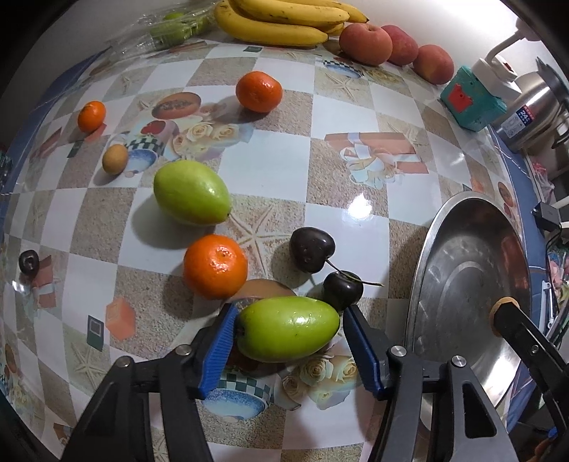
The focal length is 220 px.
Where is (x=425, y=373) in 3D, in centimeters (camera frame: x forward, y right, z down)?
(6.3, 5.4, 4.8)

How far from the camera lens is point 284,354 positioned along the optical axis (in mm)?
103

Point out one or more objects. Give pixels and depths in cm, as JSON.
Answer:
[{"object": "green fruit", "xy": [286, 329], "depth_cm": 10.1}, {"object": "checked tablecloth", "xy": [262, 166], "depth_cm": 15.2}]

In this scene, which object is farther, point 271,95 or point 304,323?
point 271,95

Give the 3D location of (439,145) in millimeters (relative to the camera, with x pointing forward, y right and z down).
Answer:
(184, 172, -120)

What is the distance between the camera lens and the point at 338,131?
16.7cm

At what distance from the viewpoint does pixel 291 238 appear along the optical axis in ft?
0.421

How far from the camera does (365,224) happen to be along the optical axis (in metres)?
0.152

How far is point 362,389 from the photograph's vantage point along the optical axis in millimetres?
127

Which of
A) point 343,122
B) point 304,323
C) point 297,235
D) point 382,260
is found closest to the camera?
point 304,323

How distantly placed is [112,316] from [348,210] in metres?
0.191

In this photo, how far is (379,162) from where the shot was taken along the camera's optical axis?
166 mm

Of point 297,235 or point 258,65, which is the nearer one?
point 297,235

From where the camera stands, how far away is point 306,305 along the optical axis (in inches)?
4.36

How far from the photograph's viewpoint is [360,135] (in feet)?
0.557

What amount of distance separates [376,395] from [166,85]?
30.0 cm

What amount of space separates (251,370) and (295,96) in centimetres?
22.8

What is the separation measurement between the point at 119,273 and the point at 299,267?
0.423 ft
